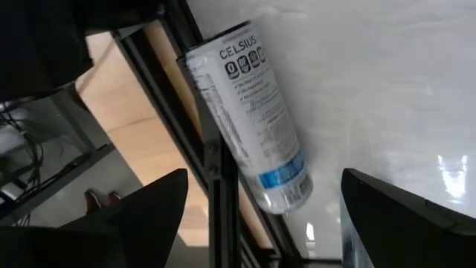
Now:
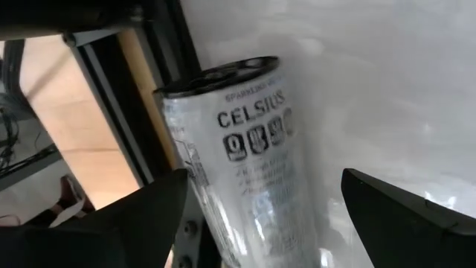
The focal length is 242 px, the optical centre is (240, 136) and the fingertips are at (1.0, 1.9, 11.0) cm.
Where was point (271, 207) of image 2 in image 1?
[260, 107]
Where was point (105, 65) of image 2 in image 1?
[140, 50]
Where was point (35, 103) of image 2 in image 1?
[84, 96]
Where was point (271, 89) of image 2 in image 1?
[247, 35]
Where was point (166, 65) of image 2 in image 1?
[182, 41]
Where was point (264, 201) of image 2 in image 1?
[255, 103]
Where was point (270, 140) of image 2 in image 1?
[251, 65]
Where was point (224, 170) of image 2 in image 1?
[228, 85]
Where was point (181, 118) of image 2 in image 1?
[199, 60]
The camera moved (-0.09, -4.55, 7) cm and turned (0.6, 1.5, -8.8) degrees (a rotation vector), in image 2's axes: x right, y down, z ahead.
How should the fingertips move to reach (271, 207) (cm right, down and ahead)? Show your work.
Match in image 1: (260, 107)
Lens distortion: small
Without the rotation = (260, 107) rotated by (-0.6, -1.5, 8.8) degrees = (258, 113)
Disparity in y = 113 - 207 = -94 px
Pixels from centre = 113 - 136 = -23 px
Depth = (focal length * move down - pixels from centre * move ahead) / disparity = (242 * (-4.55) - (-23) * 7) / (-94) = (-1101.1 - (-161)) / (-94) = -940.1 / (-94) = 10.0 cm
Right of the camera = (x - centre x) * depth / focal length = (271 - 240) * 10.0 / 242 = 1.3 cm
Down from the camera = (y - centre y) * depth / focal length = (207 - 136) * 10.0 / 242 = 2.9 cm
From the fingertips = (right, down, depth) - fingertips = (1.3, 2.9, 10.0) - (1.0, 1.9, 11.0) = (0.3, 1.0, -1.0) cm
Between the fingers? yes
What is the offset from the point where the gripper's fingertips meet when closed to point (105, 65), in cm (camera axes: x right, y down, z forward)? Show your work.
Match in image 1: (140, 50)
Lens distortion: small
Without the rotation = (140, 50) rotated by (-0.6, -1.5, 8.8) degrees = (147, 37)
Disparity in x = 147 - 105 = 42 px
Pixels from centre = 147 - 240 = -93 px
Depth = (focal length * move right - pixels from centre * move ahead) / disparity = (242 * (-0.09) - (-93) * 7) / 42 = (-21.78 - (-651)) / 42 = 629.22 / 42 = 15.0 cm
Right of the camera = (x - centre x) * depth / focal length = (105 - 240) * 15.0 / 242 = -8.4 cm
Down from the camera = (y - centre y) * depth / focal length = (65 - 136) * 15.0 / 242 = -4.4 cm
From the fingertips = (right, down, depth) - fingertips = (-8.4, -4.4, 15.0) - (1.0, 1.9, 11.0) = (-9.4, -6.3, 4.0) cm
Between the fingers? no
